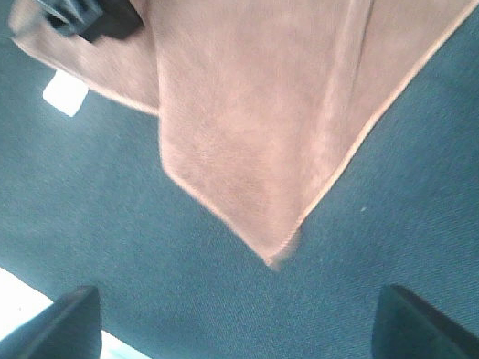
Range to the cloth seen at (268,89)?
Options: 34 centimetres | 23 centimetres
34 centimetres
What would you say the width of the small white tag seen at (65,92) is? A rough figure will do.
3 centimetres.
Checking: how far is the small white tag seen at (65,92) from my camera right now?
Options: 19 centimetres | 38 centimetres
38 centimetres
